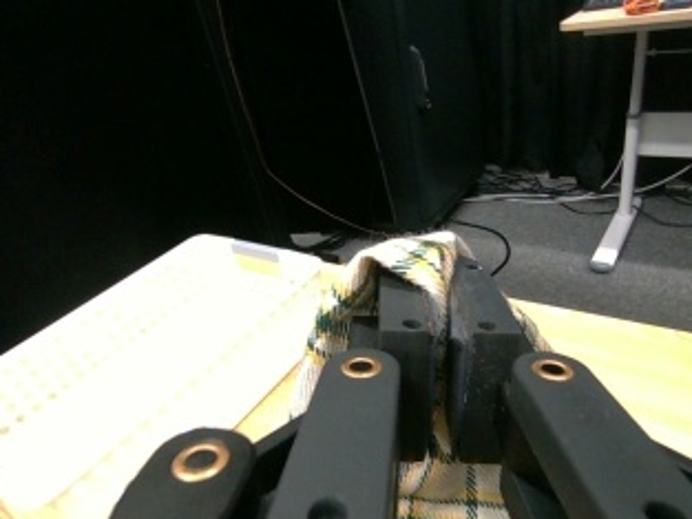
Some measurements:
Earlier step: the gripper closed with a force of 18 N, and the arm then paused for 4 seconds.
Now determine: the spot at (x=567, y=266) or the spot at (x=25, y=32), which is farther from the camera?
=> The spot at (x=567, y=266).
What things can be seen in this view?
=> A black gripper, a plaid cloth, a pale plastic container, a wooden tabletop, dark curtains or panels, cables on a grey carpet, and part of another table are in view.
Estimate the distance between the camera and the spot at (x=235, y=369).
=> Approx. 41.3 centimeters.
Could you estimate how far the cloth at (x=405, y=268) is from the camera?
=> Approx. 9.6 centimeters.
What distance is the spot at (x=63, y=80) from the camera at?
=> Approx. 117.0 centimeters.
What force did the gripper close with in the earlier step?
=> The gripper closed with a force of 18 N.
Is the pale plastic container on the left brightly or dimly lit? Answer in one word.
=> Brightly
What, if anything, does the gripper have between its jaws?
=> The gripper is holding a white, yellow and green plaid cloth.
